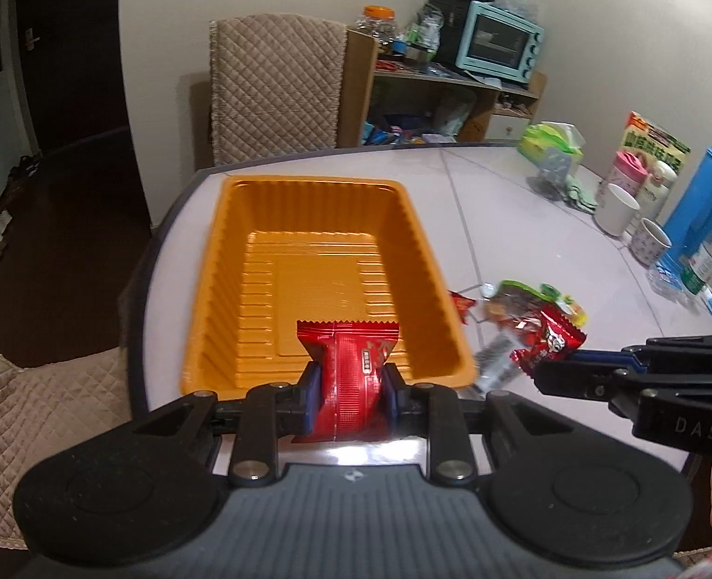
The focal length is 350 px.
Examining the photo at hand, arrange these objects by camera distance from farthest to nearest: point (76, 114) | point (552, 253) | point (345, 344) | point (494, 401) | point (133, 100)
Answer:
point (76, 114)
point (133, 100)
point (552, 253)
point (345, 344)
point (494, 401)

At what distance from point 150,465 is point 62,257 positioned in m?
1.802

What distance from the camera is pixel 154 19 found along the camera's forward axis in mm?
738

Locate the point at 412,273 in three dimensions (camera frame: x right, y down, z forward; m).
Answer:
(0.056, -0.016, 0.347)

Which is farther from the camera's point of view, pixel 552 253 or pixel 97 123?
pixel 97 123

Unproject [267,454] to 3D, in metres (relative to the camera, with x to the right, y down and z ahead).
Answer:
(-0.019, 0.035, 0.066)

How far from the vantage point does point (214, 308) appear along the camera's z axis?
0.877 ft

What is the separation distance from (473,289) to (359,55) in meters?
0.879

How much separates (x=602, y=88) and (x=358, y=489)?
1.566 metres

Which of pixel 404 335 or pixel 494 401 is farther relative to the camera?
pixel 404 335

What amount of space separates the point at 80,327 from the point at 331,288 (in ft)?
4.031

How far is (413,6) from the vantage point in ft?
3.416

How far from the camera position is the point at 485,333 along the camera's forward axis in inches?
14.40

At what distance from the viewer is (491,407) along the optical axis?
0.294 feet

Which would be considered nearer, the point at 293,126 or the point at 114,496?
the point at 114,496

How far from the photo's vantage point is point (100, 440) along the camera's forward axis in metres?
0.058

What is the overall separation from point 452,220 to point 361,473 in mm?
482

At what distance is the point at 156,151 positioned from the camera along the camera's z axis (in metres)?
1.133

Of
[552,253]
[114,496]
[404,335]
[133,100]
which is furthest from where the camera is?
[133,100]

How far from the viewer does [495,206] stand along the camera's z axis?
55.2 cm

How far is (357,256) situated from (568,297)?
0.293 m

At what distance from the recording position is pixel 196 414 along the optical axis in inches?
3.19

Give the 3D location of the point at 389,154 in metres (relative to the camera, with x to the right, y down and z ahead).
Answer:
(0.062, -0.250, 0.613)
